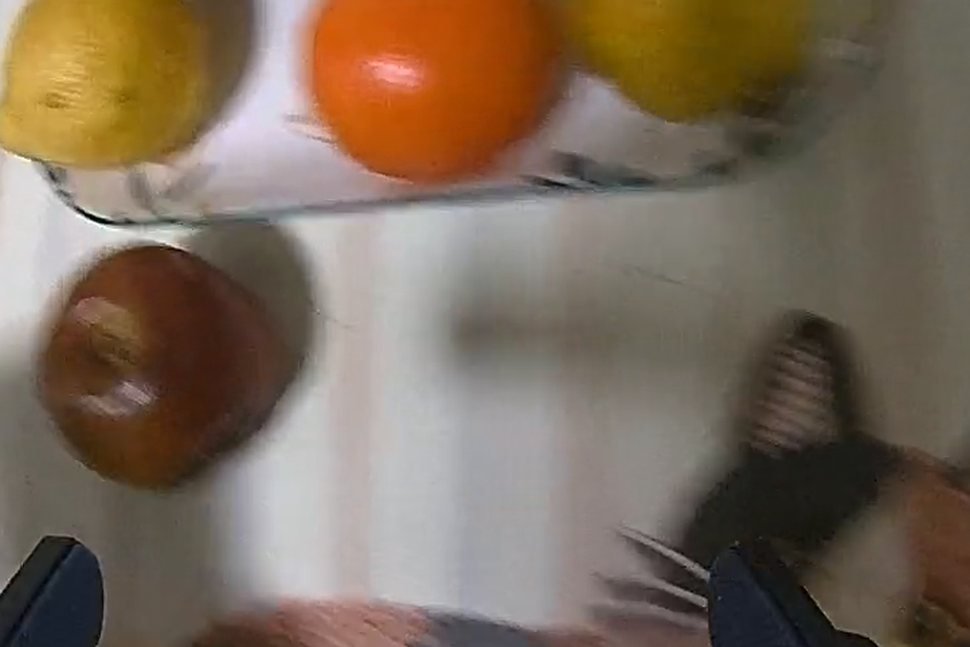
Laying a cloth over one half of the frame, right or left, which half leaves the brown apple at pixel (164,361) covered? Left.
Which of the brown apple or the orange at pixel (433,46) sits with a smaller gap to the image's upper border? The orange.
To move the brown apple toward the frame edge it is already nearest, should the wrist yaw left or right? Right.
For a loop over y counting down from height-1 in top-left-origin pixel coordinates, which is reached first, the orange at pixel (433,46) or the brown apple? The brown apple.
